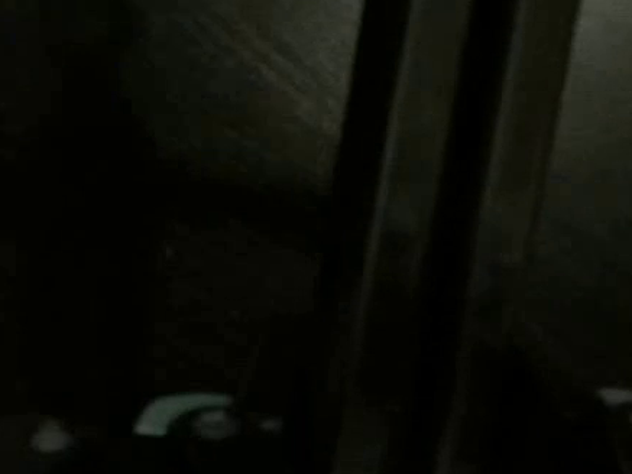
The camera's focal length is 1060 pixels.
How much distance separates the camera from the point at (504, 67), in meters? The point at (504, 67) sits about 0.145 m away.
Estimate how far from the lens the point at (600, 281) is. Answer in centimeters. The depth is 31.2 cm.
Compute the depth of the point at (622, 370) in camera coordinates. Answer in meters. Roughly 0.314 m.
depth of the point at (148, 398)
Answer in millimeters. That's 299 mm.
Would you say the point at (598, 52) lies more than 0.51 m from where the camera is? no
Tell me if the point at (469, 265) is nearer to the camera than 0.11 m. no
